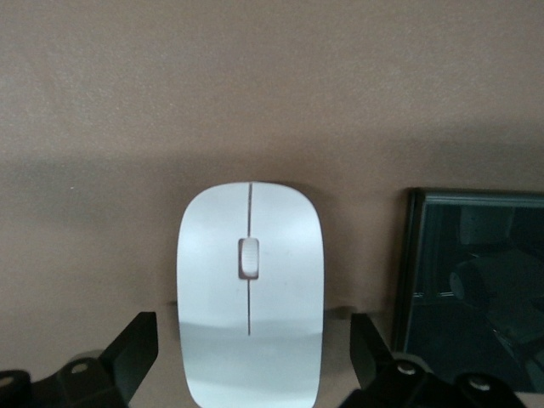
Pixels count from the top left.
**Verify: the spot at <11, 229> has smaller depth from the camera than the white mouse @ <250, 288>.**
No.

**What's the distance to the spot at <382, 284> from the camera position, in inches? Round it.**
6 in.

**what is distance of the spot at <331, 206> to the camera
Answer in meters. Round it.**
0.14 m.

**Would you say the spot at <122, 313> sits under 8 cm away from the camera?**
No.

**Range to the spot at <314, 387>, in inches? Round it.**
5 in.

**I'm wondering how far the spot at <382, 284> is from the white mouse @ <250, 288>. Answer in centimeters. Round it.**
6 cm.

